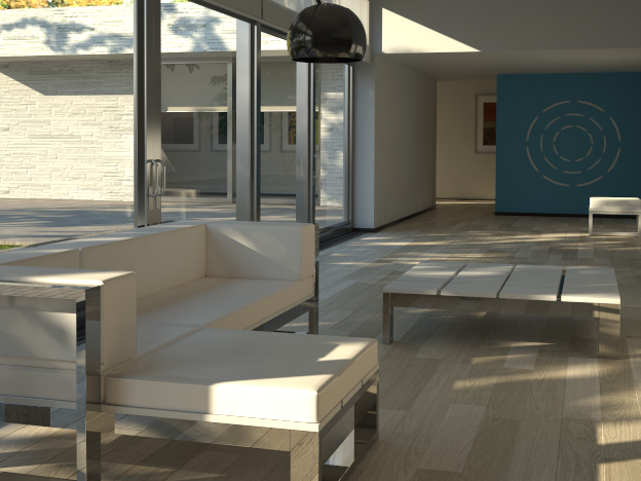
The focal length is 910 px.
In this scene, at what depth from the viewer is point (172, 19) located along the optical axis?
234 inches

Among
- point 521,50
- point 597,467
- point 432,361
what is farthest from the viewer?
point 521,50

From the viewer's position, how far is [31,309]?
2850 mm

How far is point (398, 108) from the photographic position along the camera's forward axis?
12.4 metres

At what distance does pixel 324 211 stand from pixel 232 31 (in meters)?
3.56

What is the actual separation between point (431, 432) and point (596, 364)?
4.67 ft

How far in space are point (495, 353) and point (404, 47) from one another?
681 centimetres

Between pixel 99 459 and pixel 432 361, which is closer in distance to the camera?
pixel 99 459

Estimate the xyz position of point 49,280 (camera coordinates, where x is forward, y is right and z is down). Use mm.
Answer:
(2846, -837, 121)

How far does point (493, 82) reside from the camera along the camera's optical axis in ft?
58.2

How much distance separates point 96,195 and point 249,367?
255cm

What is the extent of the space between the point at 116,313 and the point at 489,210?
12980mm

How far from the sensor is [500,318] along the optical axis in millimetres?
5710

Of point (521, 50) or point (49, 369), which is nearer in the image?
point (49, 369)

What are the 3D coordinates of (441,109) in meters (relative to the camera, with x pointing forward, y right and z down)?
(18.09, 2.42, -2.62)

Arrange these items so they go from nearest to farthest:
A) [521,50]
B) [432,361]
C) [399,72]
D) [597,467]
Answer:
[597,467]
[432,361]
[521,50]
[399,72]

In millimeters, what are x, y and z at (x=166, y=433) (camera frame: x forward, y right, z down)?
(2757, -456, 570)

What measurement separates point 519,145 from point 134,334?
11733 millimetres

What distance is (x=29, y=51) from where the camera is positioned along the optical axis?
4454 mm

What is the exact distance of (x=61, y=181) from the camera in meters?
4.78

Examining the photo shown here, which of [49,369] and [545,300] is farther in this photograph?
[545,300]

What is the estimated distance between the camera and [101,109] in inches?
202

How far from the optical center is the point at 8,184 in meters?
4.35
